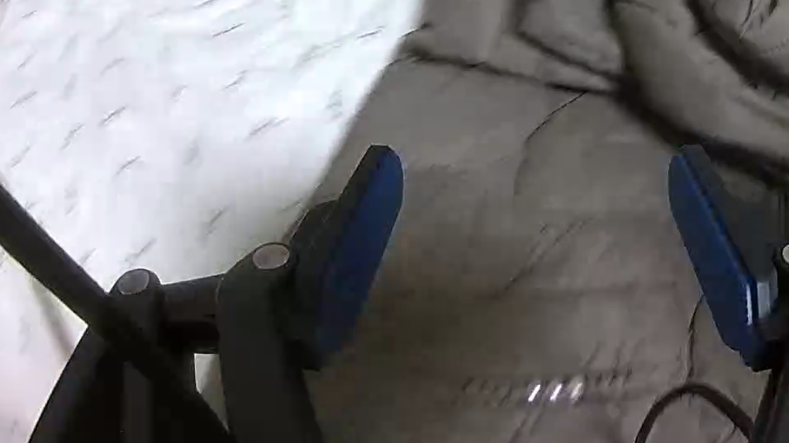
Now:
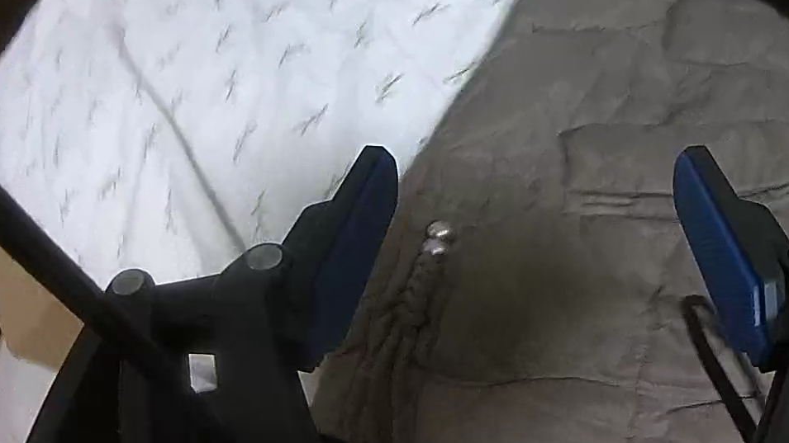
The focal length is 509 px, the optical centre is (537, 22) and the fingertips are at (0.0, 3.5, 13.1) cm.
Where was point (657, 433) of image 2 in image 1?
out of view
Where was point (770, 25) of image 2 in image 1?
[648, 159]
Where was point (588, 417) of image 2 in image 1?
out of view
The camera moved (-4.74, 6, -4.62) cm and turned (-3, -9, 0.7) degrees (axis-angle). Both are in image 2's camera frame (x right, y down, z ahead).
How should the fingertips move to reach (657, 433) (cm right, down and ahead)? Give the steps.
Match in image 1: out of view, so can't triangulate
Estimated depth ≈ 15.3 cm
Right of the camera ≈ 4.9 cm
Down from the camera ≈ 16.8 cm
From the fingertips = (right, down, depth) - fingertips = (4.9, 16.8, 15.3) - (0.0, 3.5, 13.1) = (4.9, 13.3, 2.2) cm
Would the fingertips close on that exact spot? no
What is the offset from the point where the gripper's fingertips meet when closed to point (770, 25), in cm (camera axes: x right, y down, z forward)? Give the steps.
Match in image 1: (648, 159)
Lens distortion: large, but it mostly cancels out here
Corrected for the turn = (648, 159) rotated by (3, 9, -0.7) degrees = (735, 135)
Parallax in y = 135 - 25 = 110 px
Pixels from centre = 135 - 22 = 113 px
Depth = (focal length × move down - pixels from centre × move ahead) / parallax = (509 × 6 - 113 × (-4.62)) / 110 = (3054 - (-522.06)) / 110 = 3576.06 / 110 = 32.5 cm
Right of the camera ≈ 16.0 cm
Down from the camera ≈ 0.1 cm
From the fingertips = (right, down, depth) - fingertips = (16.0, 0.1, 32.5) - (0.0, 3.5, 13.1) = (16.0, -3.4, 19.4) cm
Would the fingertips close on that exact spot? no
